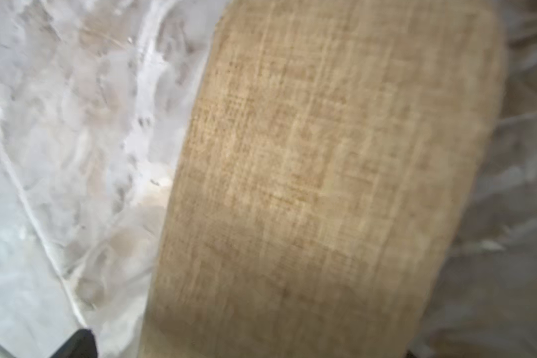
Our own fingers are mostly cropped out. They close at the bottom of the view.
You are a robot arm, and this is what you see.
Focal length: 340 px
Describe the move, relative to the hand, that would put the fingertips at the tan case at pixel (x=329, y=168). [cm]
Right by 1.9 centimetres / up by 5.6 centimetres / back by 0.5 centimetres.
